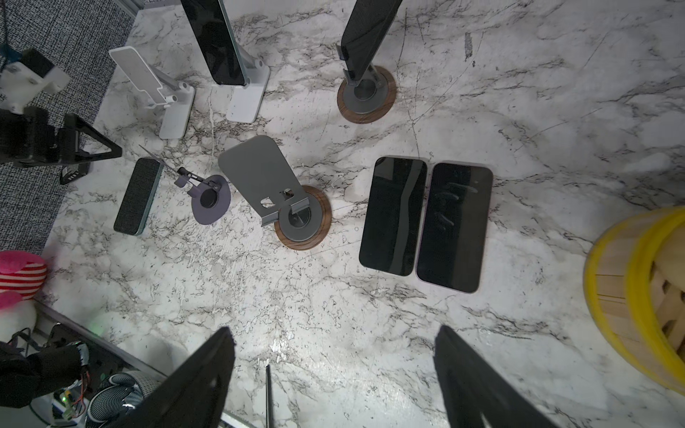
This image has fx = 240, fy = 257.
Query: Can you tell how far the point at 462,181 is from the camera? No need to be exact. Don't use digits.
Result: Thirty-one centimetres
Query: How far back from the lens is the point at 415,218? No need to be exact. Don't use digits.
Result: Thirty-two centimetres
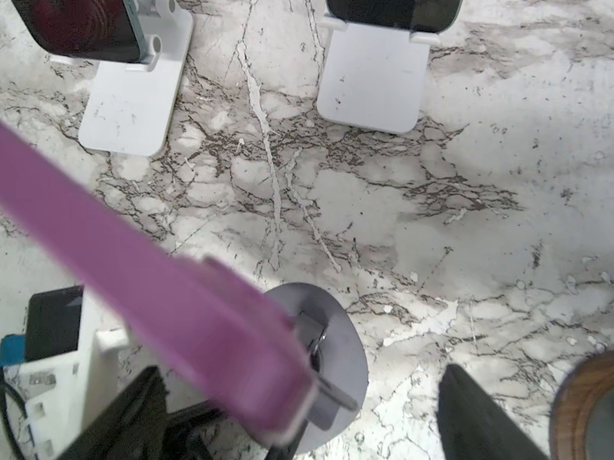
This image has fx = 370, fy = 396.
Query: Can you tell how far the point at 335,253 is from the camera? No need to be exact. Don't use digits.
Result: Twenty-four centimetres
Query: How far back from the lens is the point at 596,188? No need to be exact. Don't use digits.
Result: Twenty-three centimetres
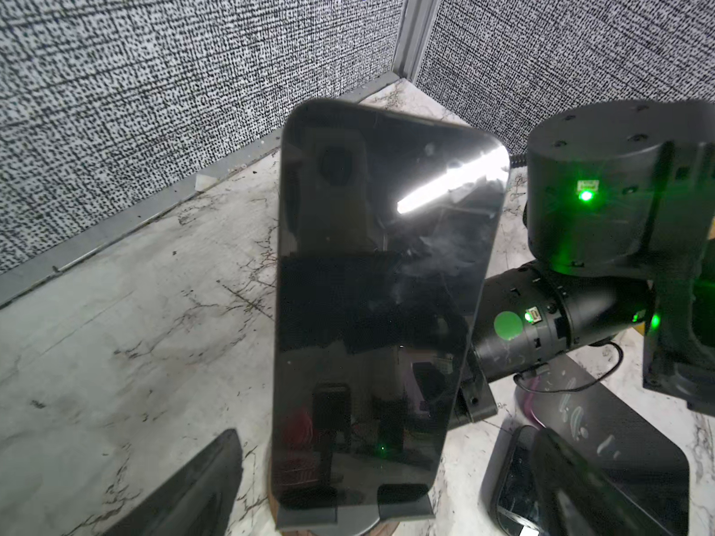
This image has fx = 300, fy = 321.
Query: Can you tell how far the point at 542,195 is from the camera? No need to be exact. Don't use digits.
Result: Twelve centimetres
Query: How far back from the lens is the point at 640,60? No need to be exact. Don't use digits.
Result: Thirty-three centimetres
